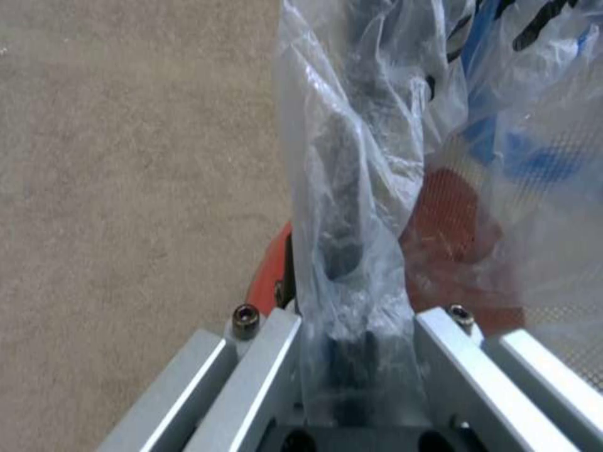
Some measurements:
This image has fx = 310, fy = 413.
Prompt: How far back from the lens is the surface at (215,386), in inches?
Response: 3.1 in

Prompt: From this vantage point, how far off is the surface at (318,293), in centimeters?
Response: 9.0 cm

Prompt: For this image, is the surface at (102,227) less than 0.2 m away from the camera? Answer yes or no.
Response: No

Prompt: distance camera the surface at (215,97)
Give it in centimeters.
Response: 52.2 cm

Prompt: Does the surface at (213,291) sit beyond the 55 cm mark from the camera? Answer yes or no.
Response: No

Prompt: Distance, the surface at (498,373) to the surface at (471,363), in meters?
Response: 0.005 m

